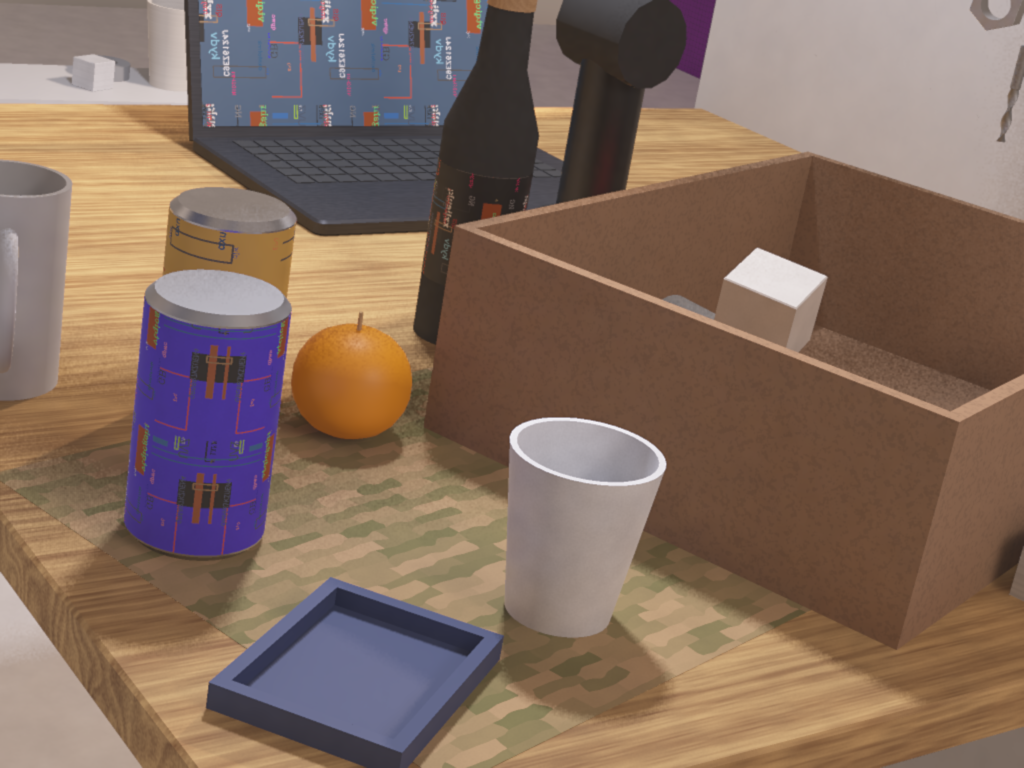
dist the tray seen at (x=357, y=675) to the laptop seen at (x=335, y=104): 0.86 metres
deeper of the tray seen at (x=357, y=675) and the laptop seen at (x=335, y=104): The laptop
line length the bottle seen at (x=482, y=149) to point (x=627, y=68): 0.21 metres
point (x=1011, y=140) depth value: 1.61 metres
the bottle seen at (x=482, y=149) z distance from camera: 1.09 metres
